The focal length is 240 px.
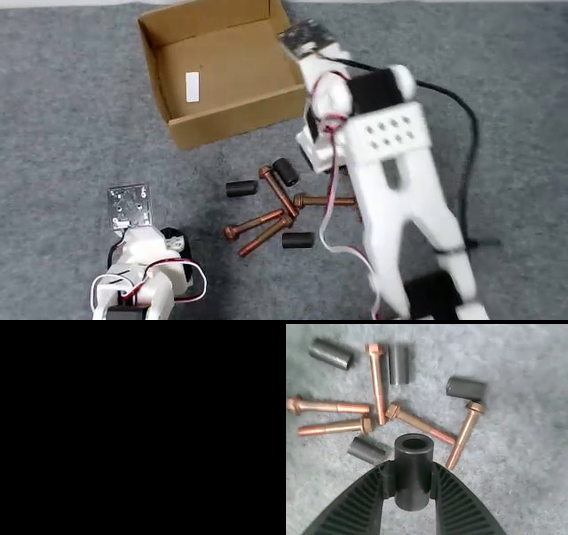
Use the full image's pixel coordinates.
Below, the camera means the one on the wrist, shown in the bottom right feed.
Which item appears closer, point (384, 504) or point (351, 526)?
point (351, 526)

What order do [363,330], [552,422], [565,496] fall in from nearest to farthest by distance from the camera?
[363,330], [552,422], [565,496]

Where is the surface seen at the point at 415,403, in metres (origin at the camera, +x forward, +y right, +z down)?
(0.241, -0.011, -0.026)

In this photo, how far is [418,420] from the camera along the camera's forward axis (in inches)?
9.32

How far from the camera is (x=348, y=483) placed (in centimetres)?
26.0

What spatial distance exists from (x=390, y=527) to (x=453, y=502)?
0.652ft

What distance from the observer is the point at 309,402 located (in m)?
0.227

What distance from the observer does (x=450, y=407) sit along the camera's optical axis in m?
0.244

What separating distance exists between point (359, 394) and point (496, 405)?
13.7 cm

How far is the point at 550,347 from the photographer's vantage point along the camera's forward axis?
23.3 centimetres

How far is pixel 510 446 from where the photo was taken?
0.844 ft

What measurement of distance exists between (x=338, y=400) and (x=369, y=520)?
0.567 feet

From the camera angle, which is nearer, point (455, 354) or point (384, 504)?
point (455, 354)

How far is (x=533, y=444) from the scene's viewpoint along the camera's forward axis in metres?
0.258

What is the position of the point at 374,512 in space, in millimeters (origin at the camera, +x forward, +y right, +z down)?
(94, -21, 32)

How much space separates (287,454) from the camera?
9.77 inches

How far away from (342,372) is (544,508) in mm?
262

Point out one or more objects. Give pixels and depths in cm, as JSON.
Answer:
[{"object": "short black tubular sleeve", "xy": [411, 458], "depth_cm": 11.6}]
